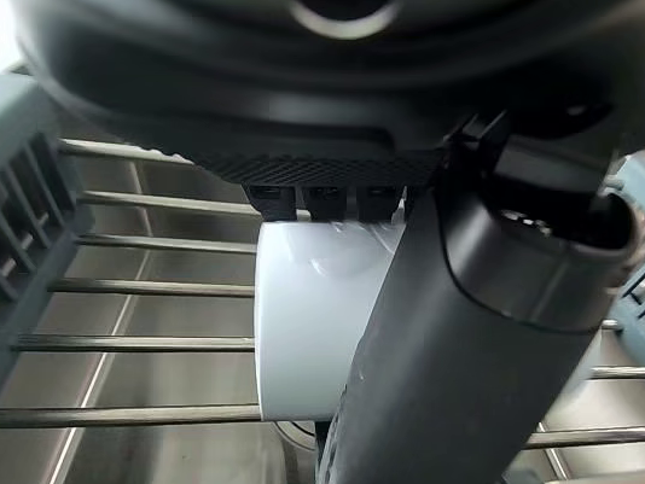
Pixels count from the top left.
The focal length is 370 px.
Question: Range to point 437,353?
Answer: ~0.079 metres.

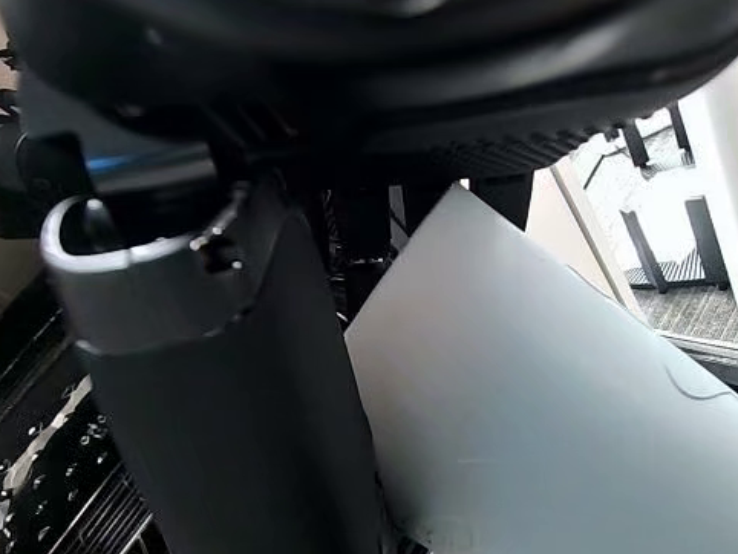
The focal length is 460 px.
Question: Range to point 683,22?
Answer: ~0.047 metres.

